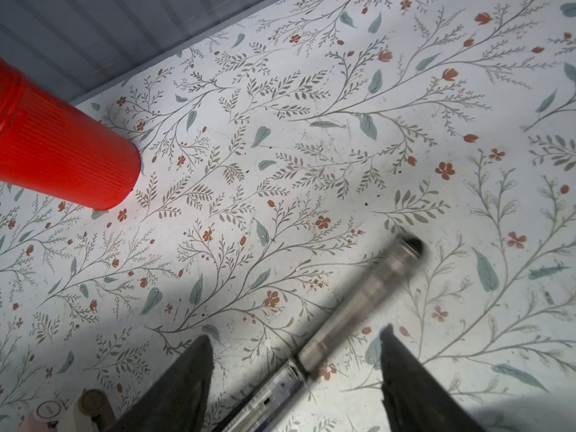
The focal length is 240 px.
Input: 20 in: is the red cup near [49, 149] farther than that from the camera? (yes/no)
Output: no
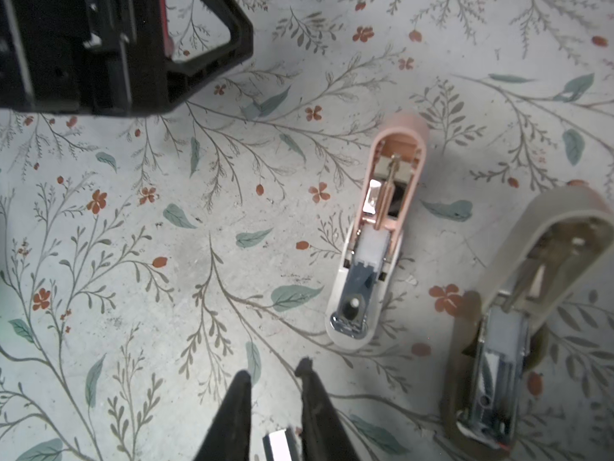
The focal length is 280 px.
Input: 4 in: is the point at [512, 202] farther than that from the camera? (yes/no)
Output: yes
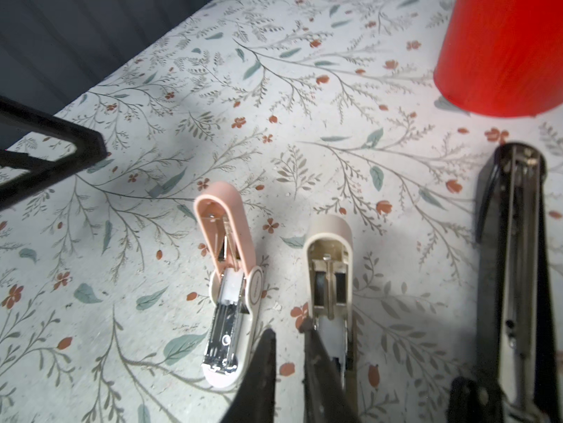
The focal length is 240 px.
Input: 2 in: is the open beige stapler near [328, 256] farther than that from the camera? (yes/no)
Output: yes
